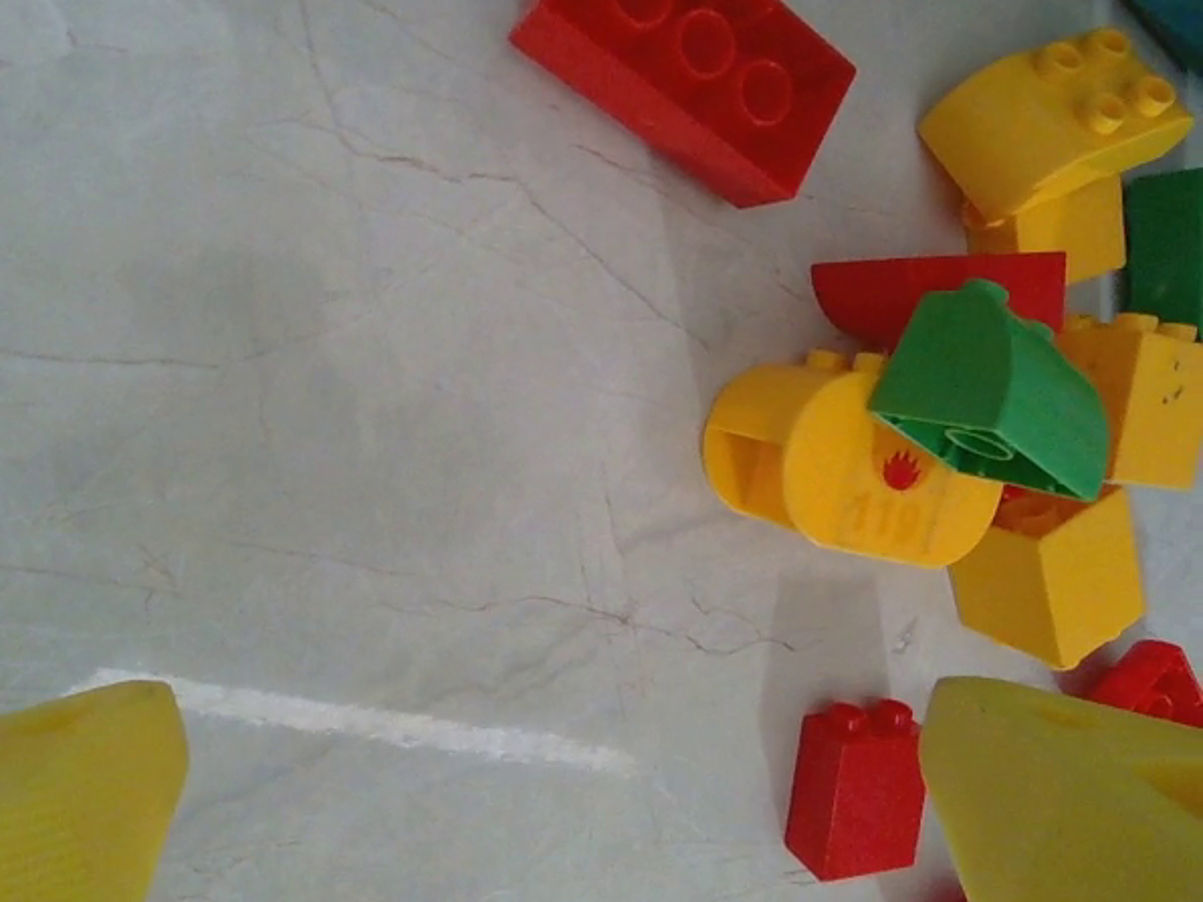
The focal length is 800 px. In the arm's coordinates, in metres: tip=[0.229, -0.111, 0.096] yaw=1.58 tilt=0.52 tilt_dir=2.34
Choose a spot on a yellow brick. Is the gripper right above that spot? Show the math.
Yellow brick: at (1056, 118)
Spot straight below the gripper: (401, 554)
Offset right in the image ~ 0.147 m
Offset up in the image ~ 0.095 m
Image right, in the arm's axes = (cos(yaw), sin(yaw)) = (cos(1.58), sin(1.58)) = (-0.009, 1.000)
Image up, in the arm's axes = (-sin(yaw), cos(yaw)) = (-1.000, -0.009)
Move = offset right * image right + offset up * image up = 0.147 * (-0.009, 1.000) + 0.095 * (-1.000, -0.009) = (-0.096, 0.146) m
Target = tip + move = (0.229, -0.111) + (-0.096, 0.146) = (0.133, 0.035) m
Distance to move = sqrt((-0.096)**2 + 0.146**2) = 0.175 m
Lined up (within 0.02 m)? 0.175 >= 0.02, so no
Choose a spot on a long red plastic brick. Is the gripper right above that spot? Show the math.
Long red plastic brick: at (652, 25)
Spot straight below the gripper: (401, 554)
Offset right in the image ~ 0.044 m
Offset up in the image ~ 0.104 m
Image right, in the arm's axes = (cos(yaw), sin(yaw)) = (cos(1.58), sin(1.58)) = (-0.009, 1.000)
Image up, in the arm's axes = (-sin(yaw), cos(yaw)) = (-1.000, -0.009)
Move = offset right * image right + offset up * image up = 0.044 * (-0.009, 1.000) + 0.104 * (-1.000, -0.009) = (-0.104, 0.043) m
Target = tip + move = (0.229, -0.111) + (-0.104, 0.043) = (0.125, -0.068) m
Distance to move = sqrt((-0.104)**2 + 0.043**2) = 0.113 m
Lined up (within 0.02 m)? 0.113 >= 0.02, so no
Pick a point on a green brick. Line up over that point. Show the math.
Green brick: at (975, 388)
Spot straight below the gripper: (401, 554)
Offset right in the image ~ 0.093 m
Offset up in the image ~ 0.035 m
Image right, in the arm's axes = (cos(yaw), sin(yaw)) = (cos(1.58), sin(1.58)) = (-0.009, 1.000)
Image up, in the arm's axes = (-sin(yaw), cos(yaw)) = (-1.000, -0.009)
Move = offset right * image right + offset up * image up = 0.093 * (-0.009, 1.000) + 0.035 * (-1.000, -0.009) = (-0.036, 0.093) m
Target = tip + move = (0.229, -0.111) + (-0.036, 0.093) = (0.193, -0.018) m
Distance to move = sqrt((-0.036)**2 + 0.093**2) = 0.100 m
Lined up before moving (within 0.02 m)? 0.100 >= 0.02, so no
